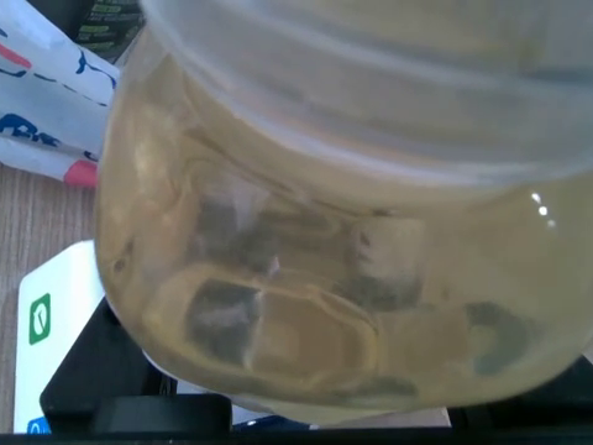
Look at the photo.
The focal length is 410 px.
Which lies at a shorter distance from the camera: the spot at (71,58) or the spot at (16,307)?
The spot at (71,58).
